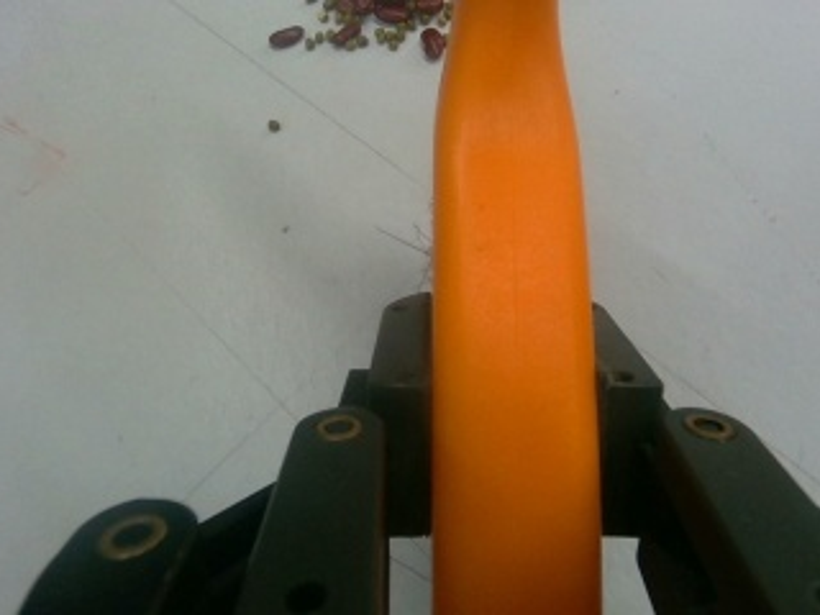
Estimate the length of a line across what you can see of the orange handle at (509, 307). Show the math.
Actual size ≈ 2.1 cm
Endpoints: (436, 307), (588, 307)
Size in pixels = 588 − 436 = 152 px
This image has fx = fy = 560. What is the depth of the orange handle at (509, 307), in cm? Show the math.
Depth = focal length × actual size ÷ size in pixels = 560 × 2.1 ÷ 152 = 7.7 cm
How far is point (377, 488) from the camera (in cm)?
6.1
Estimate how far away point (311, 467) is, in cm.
6.4
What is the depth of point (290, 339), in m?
0.19
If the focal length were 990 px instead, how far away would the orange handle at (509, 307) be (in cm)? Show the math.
Depth = focal length × actual size ÷ size in pixels = 990 × 2.1 ÷ 152 = 13.7 cm
